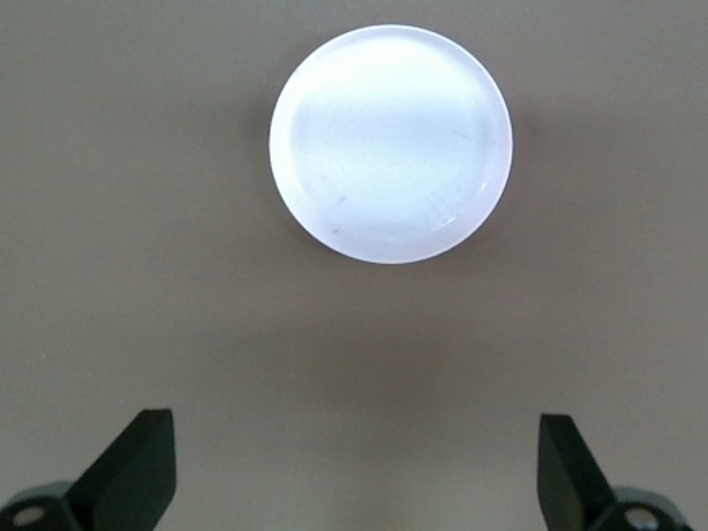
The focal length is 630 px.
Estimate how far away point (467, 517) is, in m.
0.587
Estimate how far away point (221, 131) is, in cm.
48.4
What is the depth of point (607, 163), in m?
0.497
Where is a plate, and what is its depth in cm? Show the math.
Location: (390, 126)
Edge pixels: (269, 144), (510, 144)
Apparent size = 510 - 269 = 241 px
Physical size ≈ 18.5 cm
Depth = focal length · physical size / apparent size = 630 · 18.5 / 241 = 48.4 cm
